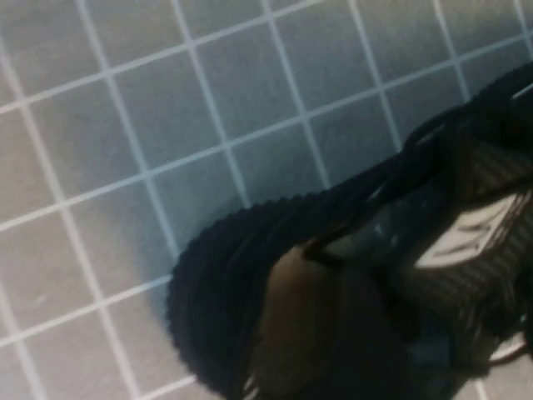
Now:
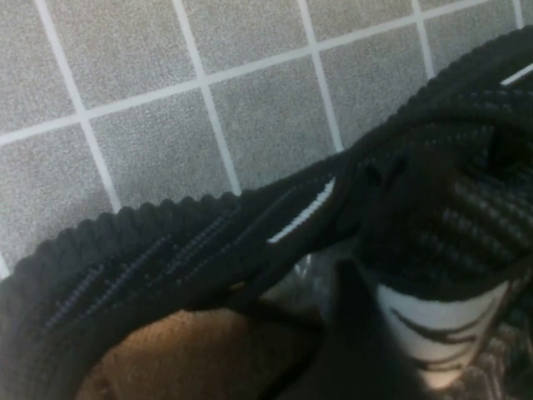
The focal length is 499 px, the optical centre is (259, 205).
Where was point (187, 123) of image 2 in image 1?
[294, 145]
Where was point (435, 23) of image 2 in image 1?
[469, 64]
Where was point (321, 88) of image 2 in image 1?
[387, 115]
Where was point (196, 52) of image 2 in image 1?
[299, 97]
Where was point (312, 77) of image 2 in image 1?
[381, 108]
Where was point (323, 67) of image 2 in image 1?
[388, 101]
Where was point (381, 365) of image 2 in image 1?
on the gripper
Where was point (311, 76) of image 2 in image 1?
[380, 107]
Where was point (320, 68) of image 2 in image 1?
[386, 102]
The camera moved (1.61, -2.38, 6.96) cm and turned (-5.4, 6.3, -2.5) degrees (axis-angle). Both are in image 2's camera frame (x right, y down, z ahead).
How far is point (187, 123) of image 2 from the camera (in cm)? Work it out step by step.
In image 1: (294, 145)
Lens distortion: small
With the camera's turn undone = (294, 145) rotated by (5.4, -6.3, 2.5) degrees = (243, 97)
Shift in x = 243 − 187 = 56 px
Pixels from centre = 243 − 259 = -16 px
Depth = (focal length × move right − pixels from centre × move ahead) / shift = (499 × 1.61 − (-16) × 6.96) / 56 = (803.39 − (-111.36)) / 56 = 914.75 / 56 = 16.3 cm
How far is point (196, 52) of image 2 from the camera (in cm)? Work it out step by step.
In image 1: (299, 97)
Lens distortion: small
With the camera's turn undone = (299, 97) rotated by (5.4, -6.3, 2.5) degrees = (250, 48)
Shift in x = 250 − 196 = 54 px
Pixels from centre = 250 − 259 = -9 px
Depth = (focal length × move right − pixels from centre × move ahead) / shift = (499 × 1.61 − (-9) × 6.96) / 54 = (803.39 − (-62.64)) / 54 = 866.03 / 54 = 16.0 cm
